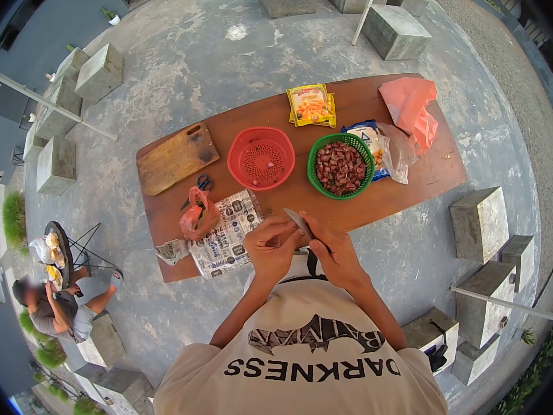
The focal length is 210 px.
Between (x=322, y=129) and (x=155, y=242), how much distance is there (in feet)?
2.713

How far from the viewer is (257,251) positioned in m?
0.326

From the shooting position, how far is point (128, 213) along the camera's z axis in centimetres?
155.3

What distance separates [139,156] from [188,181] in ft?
0.912

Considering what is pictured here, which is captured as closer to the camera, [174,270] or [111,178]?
[174,270]

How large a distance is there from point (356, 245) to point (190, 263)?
116.8 cm

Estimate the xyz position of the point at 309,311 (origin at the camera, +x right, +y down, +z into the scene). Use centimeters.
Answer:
(5.9, 18.3, 34.0)

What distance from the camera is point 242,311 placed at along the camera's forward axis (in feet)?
1.209

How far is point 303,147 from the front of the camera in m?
0.782

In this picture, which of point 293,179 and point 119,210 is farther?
point 119,210

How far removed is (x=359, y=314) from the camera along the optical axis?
324 mm

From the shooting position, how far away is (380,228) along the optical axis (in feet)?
4.814

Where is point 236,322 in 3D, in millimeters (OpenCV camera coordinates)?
(-78, 230, 374)

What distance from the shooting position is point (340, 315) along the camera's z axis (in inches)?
12.76

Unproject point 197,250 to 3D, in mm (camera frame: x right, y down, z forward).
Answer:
(-287, 157, 731)

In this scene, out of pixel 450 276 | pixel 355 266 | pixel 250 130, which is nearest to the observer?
pixel 355 266

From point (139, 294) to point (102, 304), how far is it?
1.356 feet

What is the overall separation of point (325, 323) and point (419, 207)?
1.609 m

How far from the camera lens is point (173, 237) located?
2.535 ft

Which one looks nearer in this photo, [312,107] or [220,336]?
[220,336]

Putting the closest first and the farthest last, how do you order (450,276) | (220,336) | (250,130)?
(220,336)
(250,130)
(450,276)

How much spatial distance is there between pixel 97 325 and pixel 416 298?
300.3cm

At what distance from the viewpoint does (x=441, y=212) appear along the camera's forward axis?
1.459 m
